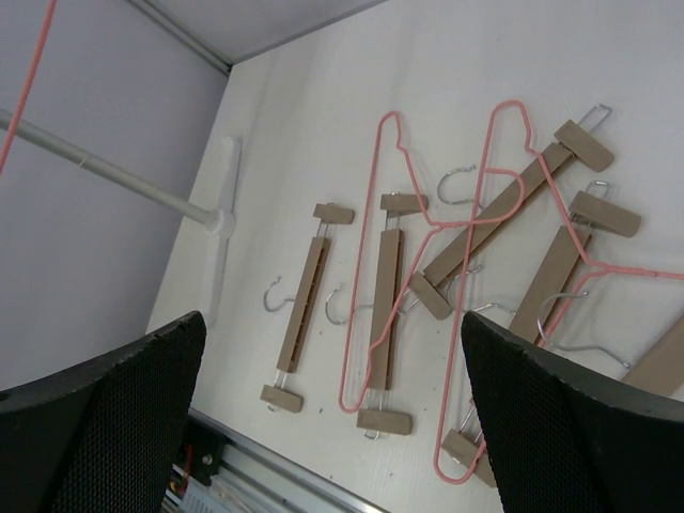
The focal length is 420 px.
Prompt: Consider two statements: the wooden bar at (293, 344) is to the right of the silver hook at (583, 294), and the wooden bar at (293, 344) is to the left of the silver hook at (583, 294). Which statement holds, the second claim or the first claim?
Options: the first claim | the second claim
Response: the second claim

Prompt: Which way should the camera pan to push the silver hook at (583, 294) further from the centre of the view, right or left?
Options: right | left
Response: left

